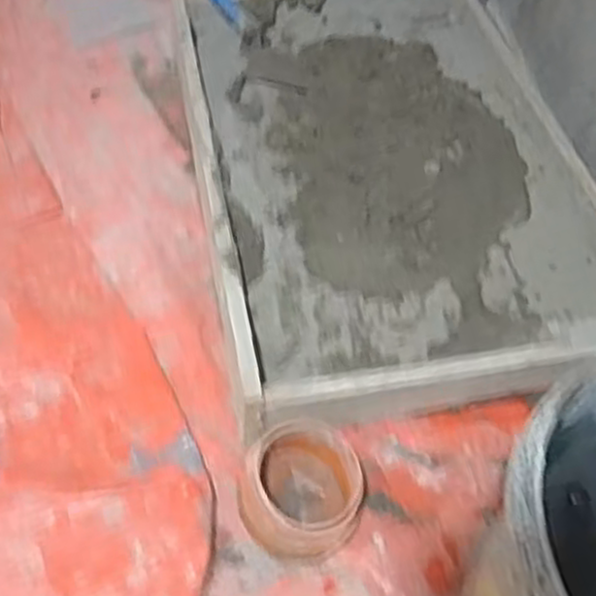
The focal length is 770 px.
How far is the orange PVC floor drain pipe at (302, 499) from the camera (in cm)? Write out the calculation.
Edge pixels: (301, 422), (301, 560)
Physical size ≈ 13.8 cm
Apparent size = 560 − 422 = 138 px
Depth = focal length × physical size / apparent size = 770 × 13.8 / 138 = 77.0 cm
